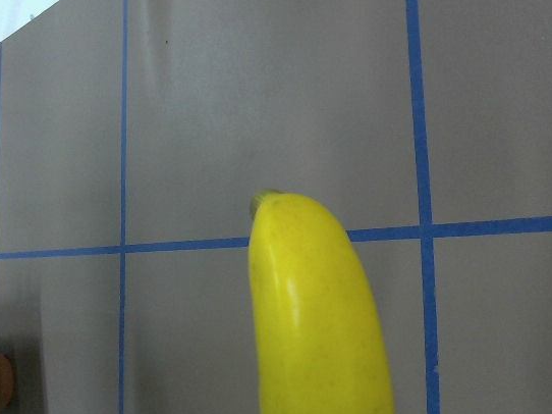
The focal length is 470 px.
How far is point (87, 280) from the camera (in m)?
0.652
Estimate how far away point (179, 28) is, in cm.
55.8
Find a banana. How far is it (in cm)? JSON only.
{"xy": [326, 396], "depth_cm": 12.7}
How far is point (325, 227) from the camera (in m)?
0.155
